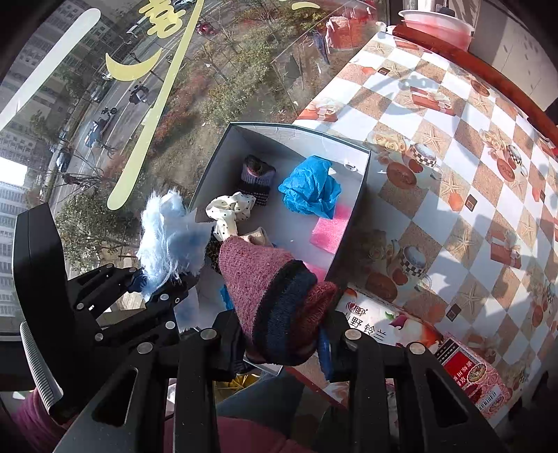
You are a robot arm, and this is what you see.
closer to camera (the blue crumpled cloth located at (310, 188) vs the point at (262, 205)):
the blue crumpled cloth located at (310, 188)
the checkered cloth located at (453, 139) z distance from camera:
26.1 cm
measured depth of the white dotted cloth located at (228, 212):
27.3 cm
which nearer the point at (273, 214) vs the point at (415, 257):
the point at (415, 257)
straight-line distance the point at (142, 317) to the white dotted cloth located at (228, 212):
17.9 cm
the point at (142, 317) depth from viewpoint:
11.9 cm
